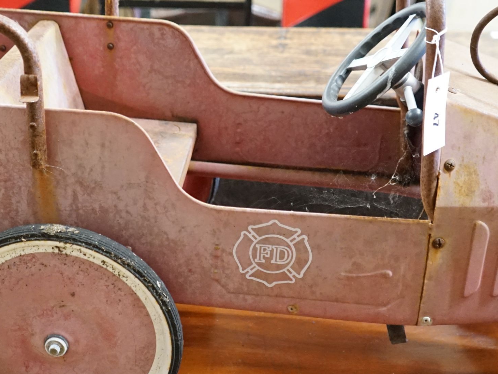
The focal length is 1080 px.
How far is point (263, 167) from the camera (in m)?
1.590
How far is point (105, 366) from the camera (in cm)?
137.3
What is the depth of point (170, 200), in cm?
135.4
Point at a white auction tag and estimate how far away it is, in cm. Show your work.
Position in the image: (435, 113)
Edge pixels: (430, 152), (441, 74)
Size in pixels = sqrt((441 - 430)^2 + (152 - 74)^2) = 79 px
Actual size ≈ 9.6 cm
Distance = focal length * actual size / size in pixels = 1080 * 9.6 / 79 = 131.2 cm
